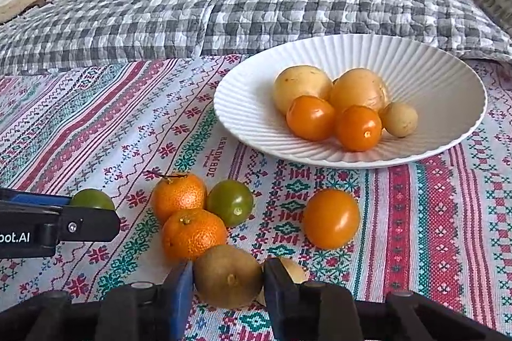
### On screen, must the orange tomato at 331,217 move down or up to reach the brown kiwi at 228,275?
[1] up [2] down
[2]

### Which way along the image's horizontal axis does the orange tomato at 331,217 need to go to meet the brown kiwi at 228,275? Select left or right.
[1] left [2] right
[1]

### As seen in the frame, should the orange tomato at 331,217 be carried up or down to reach the white ribbed plate at 434,69?
[1] down [2] up
[2]

